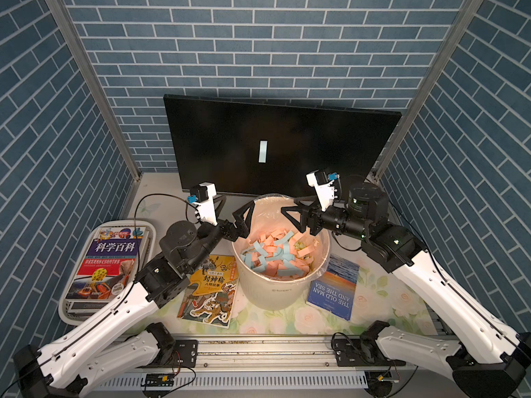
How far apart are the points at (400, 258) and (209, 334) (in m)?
0.609
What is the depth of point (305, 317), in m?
0.820
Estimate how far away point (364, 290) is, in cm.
88.1
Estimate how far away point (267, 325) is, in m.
0.805
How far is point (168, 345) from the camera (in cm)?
64.7
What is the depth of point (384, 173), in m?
1.237
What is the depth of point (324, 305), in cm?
82.8
